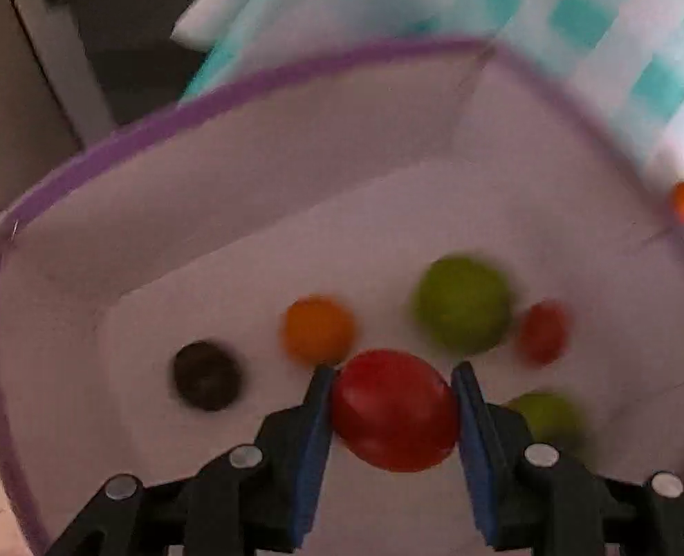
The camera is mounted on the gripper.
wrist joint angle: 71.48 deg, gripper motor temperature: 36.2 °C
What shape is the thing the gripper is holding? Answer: It is a rounded, slightly oval shape.
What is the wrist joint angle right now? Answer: 71.48 degrees
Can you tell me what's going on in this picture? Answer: A black two-fingered gripper is holding a shiny red, rounded object above a pale container with a purple rim. Several small round items in green, orange, red and dark brown or black lie inside the container. A teal and white checkered cloth is visible behind it.
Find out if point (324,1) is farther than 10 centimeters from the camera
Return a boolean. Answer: true
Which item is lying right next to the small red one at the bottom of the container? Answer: The larger green round item is right next to it.
